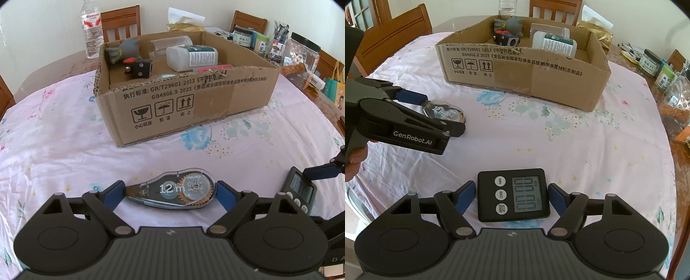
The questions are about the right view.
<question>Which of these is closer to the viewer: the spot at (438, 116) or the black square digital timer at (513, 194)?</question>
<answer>black square digital timer at (513, 194)</answer>
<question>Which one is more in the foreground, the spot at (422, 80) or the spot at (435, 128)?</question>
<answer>spot at (435, 128)</answer>
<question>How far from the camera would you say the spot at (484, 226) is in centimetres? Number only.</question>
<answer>13.0</answer>
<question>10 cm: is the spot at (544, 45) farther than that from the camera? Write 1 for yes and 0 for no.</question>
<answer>1</answer>
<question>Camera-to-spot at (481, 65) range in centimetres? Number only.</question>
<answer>19.9</answer>
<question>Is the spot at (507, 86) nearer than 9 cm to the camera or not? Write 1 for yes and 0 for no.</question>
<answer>0</answer>
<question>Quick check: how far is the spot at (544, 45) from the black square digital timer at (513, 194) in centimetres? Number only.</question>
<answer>26.0</answer>
